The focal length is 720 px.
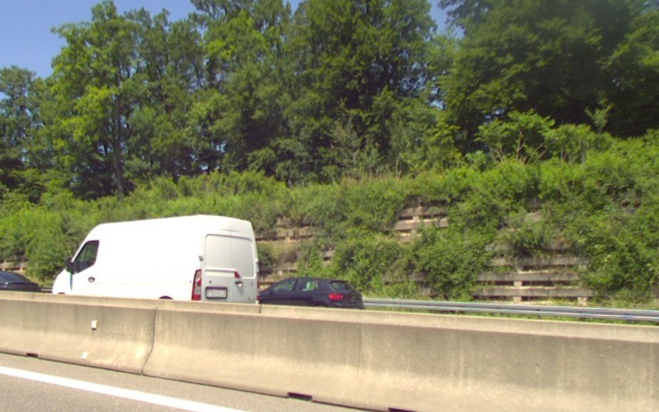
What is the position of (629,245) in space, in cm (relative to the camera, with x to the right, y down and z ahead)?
(1062, 142, 2742)

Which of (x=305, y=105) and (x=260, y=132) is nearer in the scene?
(x=305, y=105)

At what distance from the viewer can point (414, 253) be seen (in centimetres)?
3215

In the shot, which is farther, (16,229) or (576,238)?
(16,229)

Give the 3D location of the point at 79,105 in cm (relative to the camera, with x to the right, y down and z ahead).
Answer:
(-2374, -937, 6594)

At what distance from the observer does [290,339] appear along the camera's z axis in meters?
7.48

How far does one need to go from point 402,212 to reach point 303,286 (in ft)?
68.0

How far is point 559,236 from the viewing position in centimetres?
2916

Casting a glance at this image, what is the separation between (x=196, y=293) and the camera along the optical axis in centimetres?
1391

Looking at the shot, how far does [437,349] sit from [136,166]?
6293 cm

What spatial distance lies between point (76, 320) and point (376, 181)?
2678 centimetres

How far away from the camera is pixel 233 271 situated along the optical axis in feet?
44.1

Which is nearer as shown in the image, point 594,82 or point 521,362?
point 521,362

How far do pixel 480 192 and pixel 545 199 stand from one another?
2.68 meters

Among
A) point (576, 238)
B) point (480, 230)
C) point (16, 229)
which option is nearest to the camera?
point (576, 238)

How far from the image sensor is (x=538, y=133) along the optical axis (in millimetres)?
32238

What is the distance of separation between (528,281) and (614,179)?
4817 millimetres

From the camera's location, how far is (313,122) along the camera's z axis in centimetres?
5255

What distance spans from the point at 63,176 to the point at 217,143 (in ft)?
74.8

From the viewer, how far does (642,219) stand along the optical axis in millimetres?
27676

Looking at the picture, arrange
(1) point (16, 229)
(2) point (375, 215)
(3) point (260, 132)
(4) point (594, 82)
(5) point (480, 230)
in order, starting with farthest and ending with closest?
(3) point (260, 132) → (1) point (16, 229) → (4) point (594, 82) → (2) point (375, 215) → (5) point (480, 230)

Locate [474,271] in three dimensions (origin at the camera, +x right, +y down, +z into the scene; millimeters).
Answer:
(5868, 2660, 30583)

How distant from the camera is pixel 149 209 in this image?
4297cm
